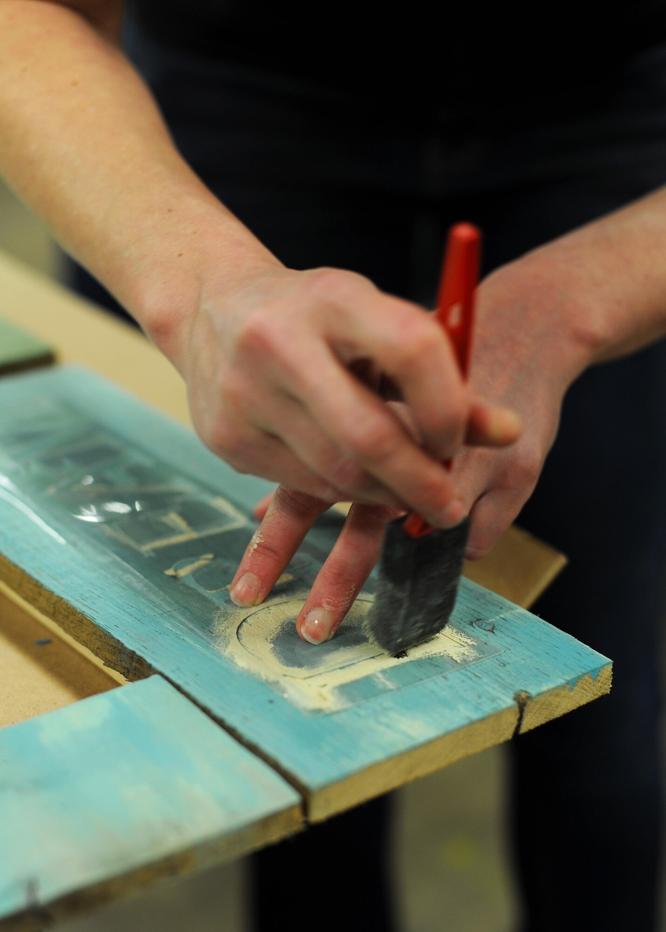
Judging true size rather than image size, which is larger, the foam paint brush or the red brush handle? Answer: The foam paint brush
Find the distance between the foam paint brush at [409, 537] and the red brush handle at [455, 313]. No need to be exact. Say it as you would aloud. Answer: Three inches
